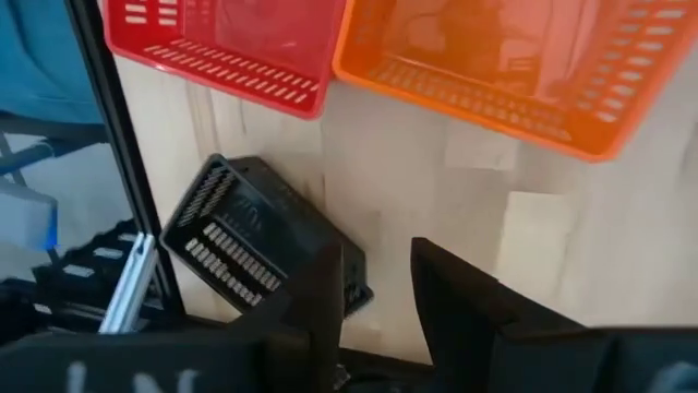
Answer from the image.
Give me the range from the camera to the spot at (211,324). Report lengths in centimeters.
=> The spot at (211,324) sits about 40.1 cm away.
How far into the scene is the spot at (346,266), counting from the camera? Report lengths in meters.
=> 0.282 m, roughly.
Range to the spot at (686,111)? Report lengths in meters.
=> Its depth is about 0.206 m.
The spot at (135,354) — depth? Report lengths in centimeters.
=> It's 3.4 cm away.
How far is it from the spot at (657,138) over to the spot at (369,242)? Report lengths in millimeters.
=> I'd say 209 mm.
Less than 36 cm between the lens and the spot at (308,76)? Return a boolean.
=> True
